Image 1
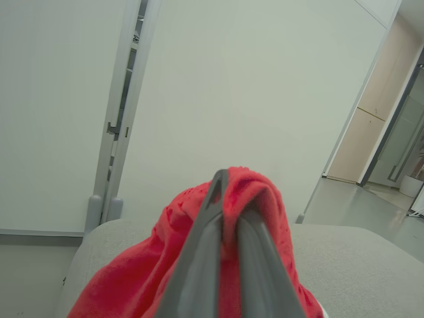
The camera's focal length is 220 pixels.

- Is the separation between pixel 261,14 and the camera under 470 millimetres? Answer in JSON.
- {"answer": false}
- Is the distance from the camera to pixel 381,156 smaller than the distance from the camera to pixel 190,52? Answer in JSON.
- {"answer": false}
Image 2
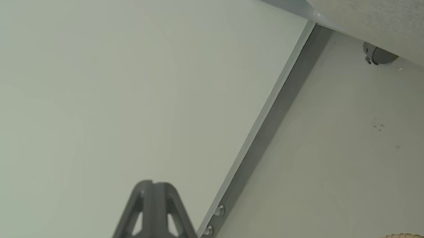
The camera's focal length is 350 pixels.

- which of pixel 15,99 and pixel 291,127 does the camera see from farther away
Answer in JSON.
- {"answer": "pixel 291,127"}
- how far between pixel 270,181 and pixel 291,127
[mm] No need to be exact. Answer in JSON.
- {"answer_mm": 141}
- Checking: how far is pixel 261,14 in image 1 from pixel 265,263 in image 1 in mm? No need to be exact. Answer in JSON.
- {"answer_mm": 878}
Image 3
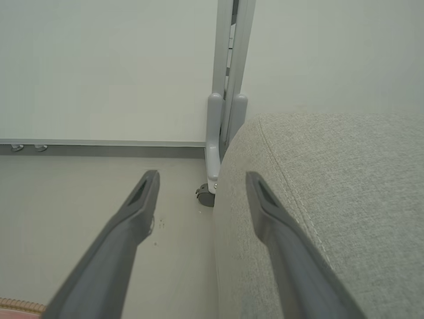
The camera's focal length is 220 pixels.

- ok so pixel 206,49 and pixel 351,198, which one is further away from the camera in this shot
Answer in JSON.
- {"answer": "pixel 206,49"}
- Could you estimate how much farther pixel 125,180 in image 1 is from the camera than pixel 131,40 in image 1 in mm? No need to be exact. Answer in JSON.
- {"answer_mm": 134}
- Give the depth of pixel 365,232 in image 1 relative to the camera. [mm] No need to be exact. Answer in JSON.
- {"answer_mm": 855}
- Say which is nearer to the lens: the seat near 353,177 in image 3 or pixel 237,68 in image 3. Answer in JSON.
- {"answer": "seat near 353,177 in image 3"}
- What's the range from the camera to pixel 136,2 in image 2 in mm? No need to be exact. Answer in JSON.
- {"answer_mm": 696}
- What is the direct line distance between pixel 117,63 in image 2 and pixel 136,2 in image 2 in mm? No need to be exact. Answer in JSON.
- {"answer_mm": 127}
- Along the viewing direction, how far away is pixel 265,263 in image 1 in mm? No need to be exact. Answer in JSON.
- {"answer_mm": 62}
